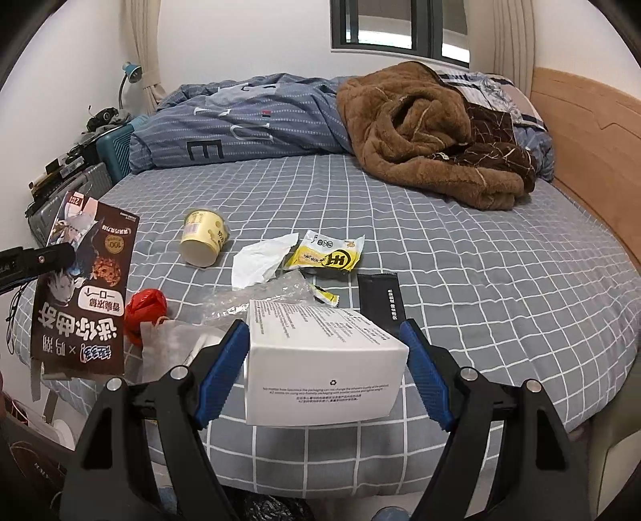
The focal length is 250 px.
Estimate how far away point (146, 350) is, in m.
0.206
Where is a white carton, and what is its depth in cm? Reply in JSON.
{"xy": [321, 361], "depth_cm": 9.5}
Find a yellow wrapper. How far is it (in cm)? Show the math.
Pixel: (327, 257)
Edge pixels: (296, 249), (361, 253)
Apparent size = √((361 - 296)² + (253 - 249)²) = 65 px
Actual size ≈ 9.9 cm
Depth = focal length × actual size / apparent size = 250 × 9.9 / 65 = 38.1 cm
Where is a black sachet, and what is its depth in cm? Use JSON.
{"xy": [379, 301], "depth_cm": 32.0}
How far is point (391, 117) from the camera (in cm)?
64.7
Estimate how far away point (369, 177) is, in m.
0.681
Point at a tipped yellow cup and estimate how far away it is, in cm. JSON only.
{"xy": [204, 237], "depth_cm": 34.4}
